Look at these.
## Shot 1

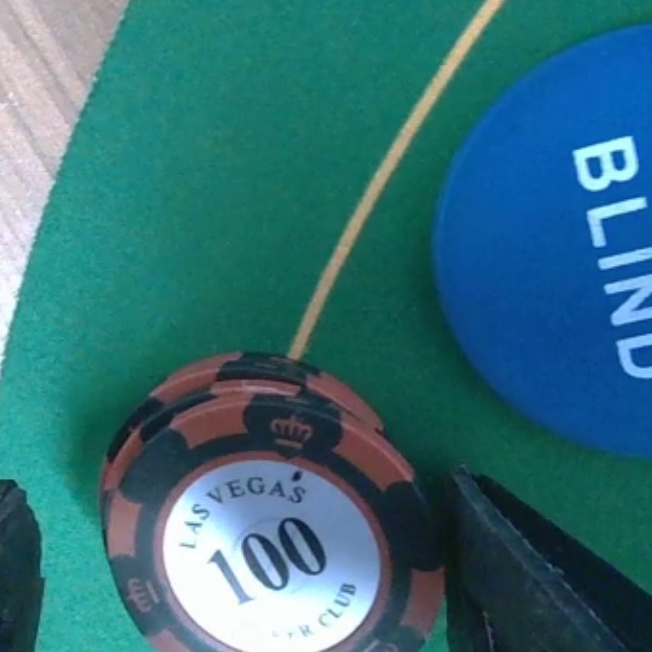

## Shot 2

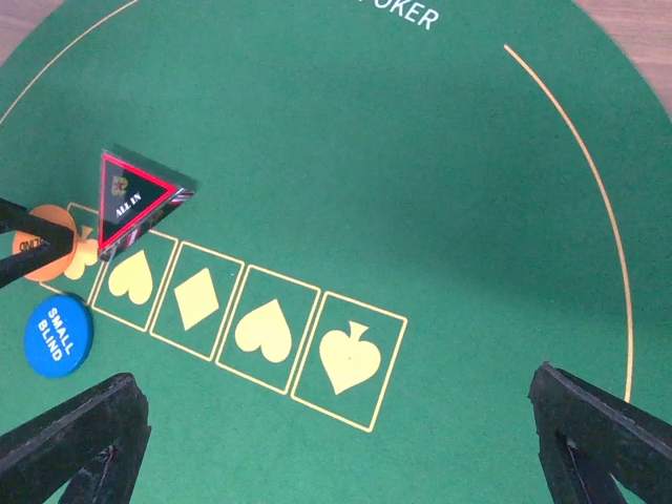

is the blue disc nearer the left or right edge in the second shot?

left

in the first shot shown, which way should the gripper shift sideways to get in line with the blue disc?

right

